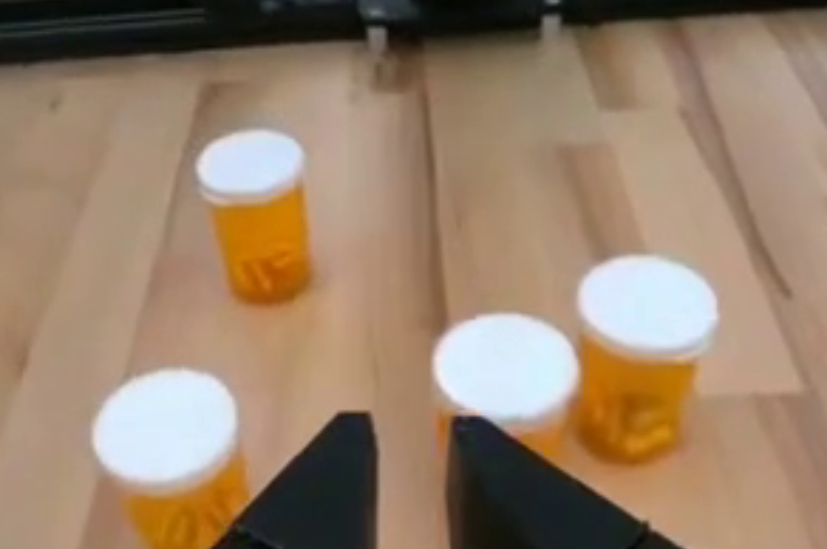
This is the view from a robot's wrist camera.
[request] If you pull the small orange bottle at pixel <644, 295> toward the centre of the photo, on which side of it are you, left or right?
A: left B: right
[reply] A
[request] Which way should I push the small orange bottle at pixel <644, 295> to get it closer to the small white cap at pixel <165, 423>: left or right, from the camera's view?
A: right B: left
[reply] B
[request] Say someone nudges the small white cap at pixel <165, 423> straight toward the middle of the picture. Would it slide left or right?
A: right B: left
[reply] A
